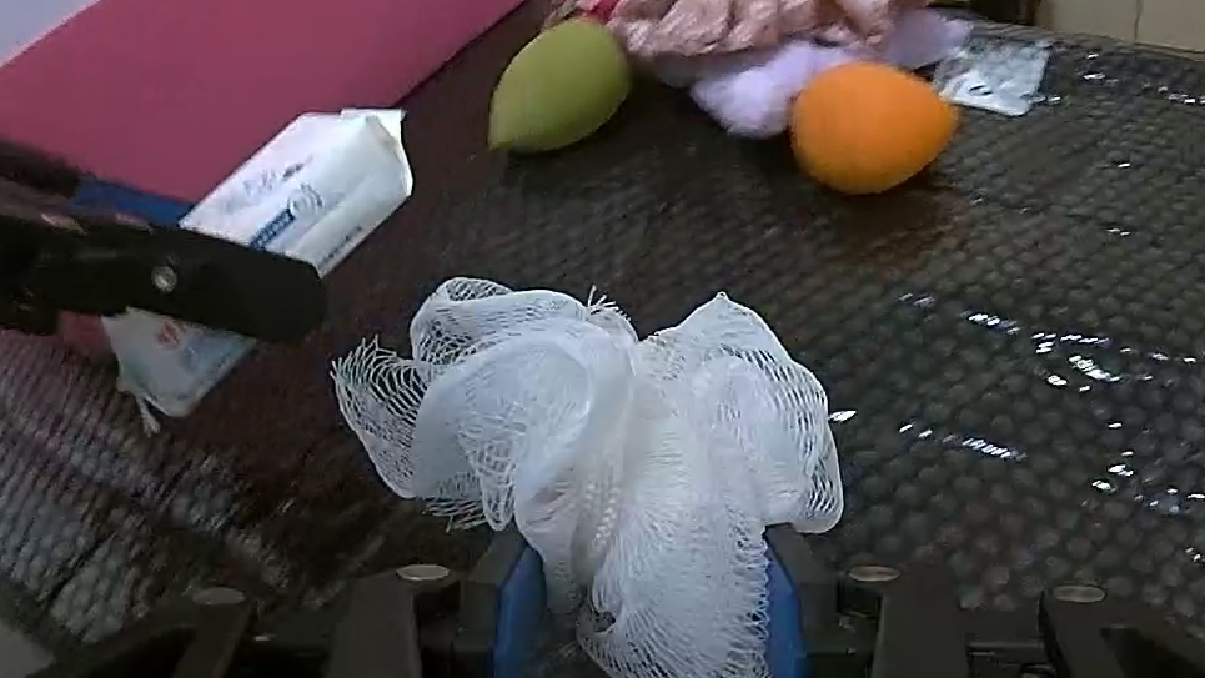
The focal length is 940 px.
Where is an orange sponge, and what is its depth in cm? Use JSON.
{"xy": [867, 129], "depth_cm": 26.3}
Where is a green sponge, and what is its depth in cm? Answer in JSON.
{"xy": [568, 79], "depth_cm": 31.5}
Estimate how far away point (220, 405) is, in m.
0.257
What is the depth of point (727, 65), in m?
0.302
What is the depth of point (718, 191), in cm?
29.9
